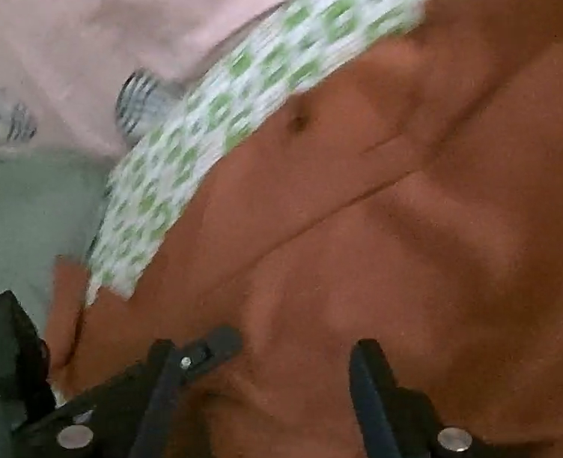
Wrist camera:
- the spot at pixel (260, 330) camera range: 27.9 centimeters.
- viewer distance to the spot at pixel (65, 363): 53.0 centimeters.
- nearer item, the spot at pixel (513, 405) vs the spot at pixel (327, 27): The spot at pixel (513, 405).
